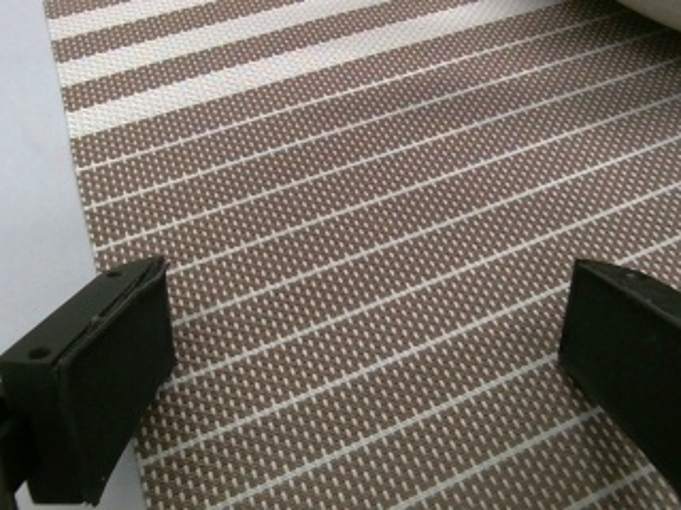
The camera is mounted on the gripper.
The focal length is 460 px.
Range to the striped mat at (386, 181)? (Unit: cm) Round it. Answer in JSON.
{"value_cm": 12}

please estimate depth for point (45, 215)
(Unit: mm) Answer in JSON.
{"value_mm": 116}

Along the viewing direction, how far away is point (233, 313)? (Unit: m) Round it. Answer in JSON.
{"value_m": 0.10}

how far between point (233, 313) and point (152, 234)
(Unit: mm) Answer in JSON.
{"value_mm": 30}

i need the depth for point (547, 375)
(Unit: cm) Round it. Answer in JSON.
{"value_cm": 10}

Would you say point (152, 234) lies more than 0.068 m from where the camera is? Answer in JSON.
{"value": true}

